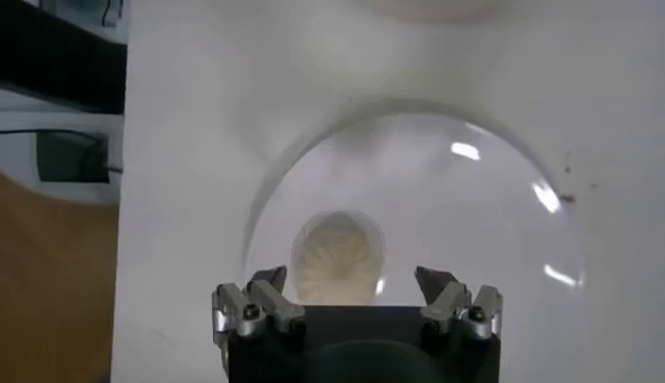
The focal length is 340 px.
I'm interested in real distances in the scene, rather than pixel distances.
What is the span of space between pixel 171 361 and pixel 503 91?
0.42 meters

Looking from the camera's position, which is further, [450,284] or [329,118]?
[329,118]

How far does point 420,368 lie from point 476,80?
306 mm

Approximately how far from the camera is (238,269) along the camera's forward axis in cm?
32.3

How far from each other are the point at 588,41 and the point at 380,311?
0.38 m

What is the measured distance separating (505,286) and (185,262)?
309 millimetres

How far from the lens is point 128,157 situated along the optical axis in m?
0.33

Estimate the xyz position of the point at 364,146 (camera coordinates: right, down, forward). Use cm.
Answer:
(2.6, -4.3, 31.3)

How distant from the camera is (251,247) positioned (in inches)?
12.60

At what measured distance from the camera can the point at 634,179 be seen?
34.7 cm

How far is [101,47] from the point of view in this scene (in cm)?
75.7

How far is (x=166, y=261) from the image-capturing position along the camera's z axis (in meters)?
0.32

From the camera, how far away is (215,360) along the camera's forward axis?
319 millimetres

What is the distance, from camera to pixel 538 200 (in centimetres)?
32.6

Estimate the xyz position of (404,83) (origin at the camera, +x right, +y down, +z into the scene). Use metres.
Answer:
(0.068, -0.109, 0.339)

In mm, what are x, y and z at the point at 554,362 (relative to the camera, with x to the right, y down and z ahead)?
(201, 156, 311)

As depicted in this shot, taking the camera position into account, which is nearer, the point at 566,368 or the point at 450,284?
the point at 450,284

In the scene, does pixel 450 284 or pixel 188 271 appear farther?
pixel 188 271

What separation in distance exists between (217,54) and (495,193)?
0.991 feet

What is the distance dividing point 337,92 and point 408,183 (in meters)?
0.11

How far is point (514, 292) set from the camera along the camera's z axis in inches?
12.87
